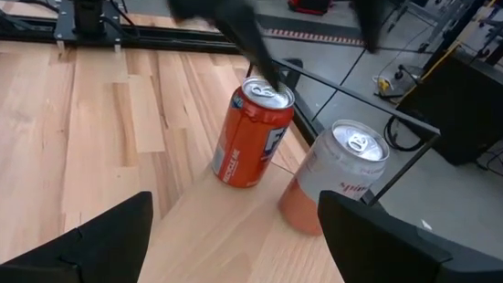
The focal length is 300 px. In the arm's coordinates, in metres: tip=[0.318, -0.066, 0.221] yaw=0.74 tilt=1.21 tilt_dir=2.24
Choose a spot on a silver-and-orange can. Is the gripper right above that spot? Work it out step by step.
Silver-and-orange can: at (333, 182)
Where the gripper would land: below the picture
Offset right in the picture ~ 0.120 m
Offset up in the picture ~ 0.112 m
Picture right, in the arm's axes = (cos(yaw), sin(yaw)) = (cos(0.74), sin(0.74)) = (0.738, 0.674)
Picture up, in the arm's axes = (-sin(yaw), cos(yaw)) = (-0.674, 0.738)
Move = offset right * picture right + offset up * picture up = 0.120 * (0.738, 0.674) + 0.112 * (-0.674, 0.738) = (0.013, 0.164) m
Target = tip + move = (0.318, -0.066) + (0.013, 0.164) = (0.331, 0.098) m
Distance to move = sqrt(0.013**2 + 0.164**2) = 0.165 m
Lined up (within 0.02 m)? 0.165 >= 0.02, so no
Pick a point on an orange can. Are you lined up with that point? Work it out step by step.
Orange can: at (251, 134)
Where the gripper would land: below the picture
Offset right in the picture ~ 0.047 m
Offset up in the picture ~ 0.163 m
Picture right, in the arm's axes = (cos(yaw), sin(yaw)) = (cos(0.74), sin(0.74)) = (0.738, 0.674)
Picture up, in the arm's axes = (-sin(yaw), cos(yaw)) = (-0.674, 0.738)
Move = offset right * picture right + offset up * picture up = 0.047 * (0.738, 0.674) + 0.163 * (-0.674, 0.738) = (-0.075, 0.152) m
Target = tip + move = (0.318, -0.066) + (-0.075, 0.152) = (0.243, 0.086) m
Distance to move = sqrt((-0.075)**2 + 0.152**2) = 0.169 m
Lined up (within 0.02 m)? 0.169 >= 0.02, so no
